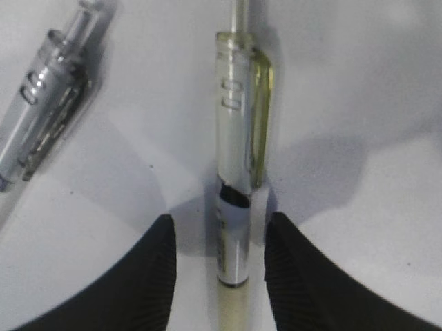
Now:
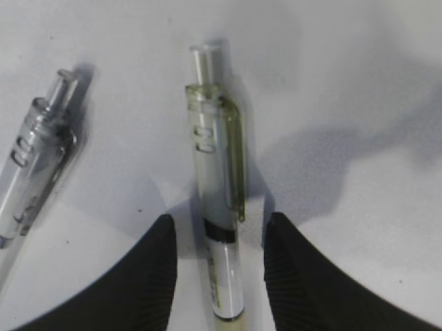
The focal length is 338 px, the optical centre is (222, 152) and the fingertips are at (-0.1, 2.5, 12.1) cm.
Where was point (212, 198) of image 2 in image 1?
[232, 160]
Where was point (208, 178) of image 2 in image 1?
[230, 137]
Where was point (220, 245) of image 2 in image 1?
[233, 210]
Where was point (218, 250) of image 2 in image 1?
[230, 215]
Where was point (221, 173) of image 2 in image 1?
[244, 133]
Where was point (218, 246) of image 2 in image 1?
[230, 210]
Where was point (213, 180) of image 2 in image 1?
[235, 139]
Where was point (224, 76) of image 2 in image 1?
[259, 26]
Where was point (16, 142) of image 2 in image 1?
[26, 77]
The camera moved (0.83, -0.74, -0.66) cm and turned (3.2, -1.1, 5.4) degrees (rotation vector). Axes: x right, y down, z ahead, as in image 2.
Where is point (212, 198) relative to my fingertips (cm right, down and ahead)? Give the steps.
Same point in image 1: (232, 160)
Lens distortion: small
Corrected for the turn = (232, 160) rotated by (-3.2, 1.1, -5.4) degrees = (240, 178)
Disparity in x = 240 - 212 = 28 px
Pixels from centre = 240 - 222 = 18 px
Depth = (focal length × move right - pixels from centre × move ahead) / disparity = (338 × 0.83 - 18 × (-0.66)) / 28 = (280.54 - (-11.88)) / 28 = 292.42 / 28 = 10.4 cm
Right of the camera = (x - centre x) × depth / focal length = (212 - 222) × 10.4 / 338 = -0.3 cm
Down from the camera = (y - centre y) × depth / focal length = (198 - 152) × 10.4 / 338 = 1.4 cm
Offset = (right, down, depth) - fingertips = (-0.3, 1.4, 10.4) - (-0.1, 2.5, 12.1) = (-0.2, -1.1, -1.7) cm
Would closing now pinch that exact spot? maybe
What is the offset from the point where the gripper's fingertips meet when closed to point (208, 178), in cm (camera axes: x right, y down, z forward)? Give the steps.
Same point in image 1: (230, 137)
Lens distortion: small
Corrected for the turn = (230, 137) rotated by (-3.2, 1.1, -5.4) degrees = (236, 155)
Disparity in x = 236 - 208 = 28 px
Pixels from centre = 236 - 222 = 14 px
Depth = (focal length × move right - pixels from centre × move ahead) / disparity = (338 × 0.83 - 14 × (-0.66)) / 28 = (280.54 - (-9.24)) / 28 = 289.78 / 28 = 10.3 cm
Right of the camera = (x - centre x) × depth / focal length = (208 - 222) × 10.3 / 338 = -0.4 cm
Down from the camera = (y - centre y) × depth / focal length = (178 - 152) × 10.3 / 338 = 0.8 cm
Offset = (right, down, depth) - fingertips = (-0.4, 0.8, 10.3) - (-0.1, 2.5, 12.1) = (-0.3, -1.7, -1.8) cm
Would closing now pinch that exact spot? no
